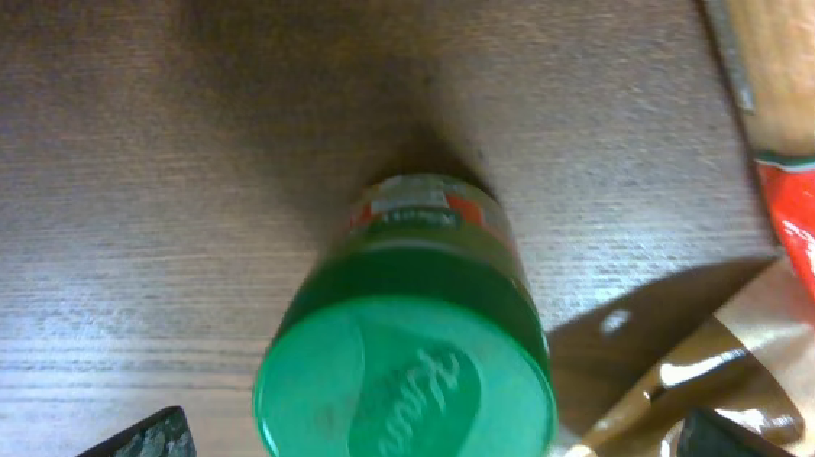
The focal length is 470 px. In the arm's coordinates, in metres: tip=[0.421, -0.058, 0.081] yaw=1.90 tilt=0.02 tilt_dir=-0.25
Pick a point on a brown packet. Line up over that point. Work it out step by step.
Brown packet: at (776, 363)
Where the gripper would land: (438, 411)
Offset right in the image ~ 0.115 m
Offset up in the image ~ -0.029 m, ignoring height (the point only appears above the landing spot because of the viewpoint)
Image right, in the arm's axes = (cos(yaw), sin(yaw)) = (cos(1.90), sin(1.90)) = (-0.323, 0.946)
Image up, in the arm's axes = (-sin(yaw), cos(yaw)) = (-0.946, -0.323)
Move = offset right * image right + offset up * image up = 0.115 * (-0.323, 0.946) + (-0.029) * (-0.946, -0.323) = (-0.010, 0.118) m
New position = tip + move = (0.421, -0.058) + (-0.010, 0.118) = (0.411, 0.060) m
Distance to move = sqrt((-0.010)**2 + 0.118**2) = 0.118 m
Lined up already (within 0.02 m)? 0.118 >= 0.02, so no
